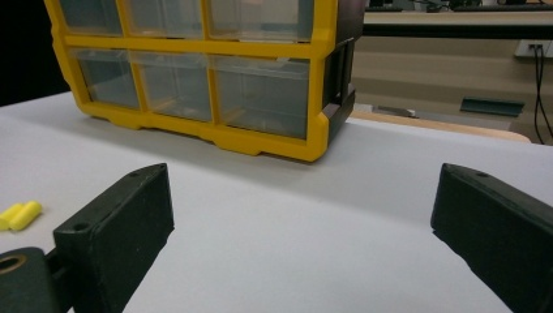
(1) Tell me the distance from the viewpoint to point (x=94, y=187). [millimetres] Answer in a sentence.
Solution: Measured from the camera, point (x=94, y=187) is 267mm away.
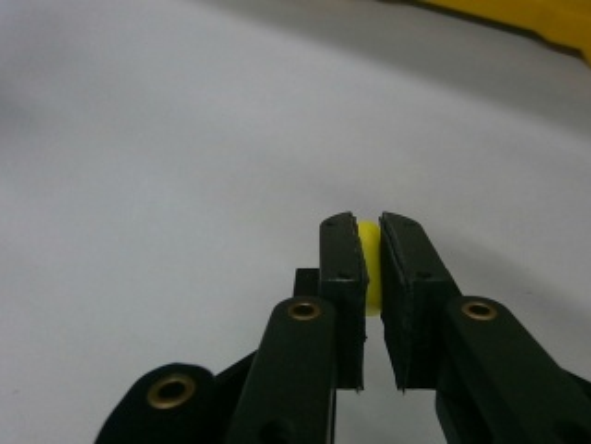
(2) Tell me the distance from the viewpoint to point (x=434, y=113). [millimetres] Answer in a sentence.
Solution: Measured from the camera, point (x=434, y=113) is 182mm away.
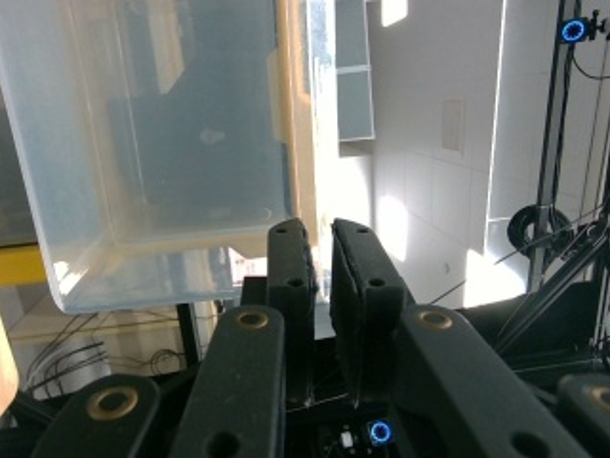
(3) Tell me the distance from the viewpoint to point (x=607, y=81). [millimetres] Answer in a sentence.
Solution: Measured from the camera, point (x=607, y=81) is 1478mm away.
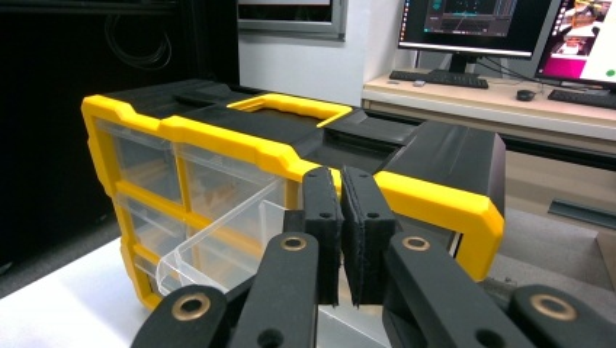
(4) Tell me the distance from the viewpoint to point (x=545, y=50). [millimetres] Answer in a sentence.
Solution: Measured from the camera, point (x=545, y=50) is 1295mm away.
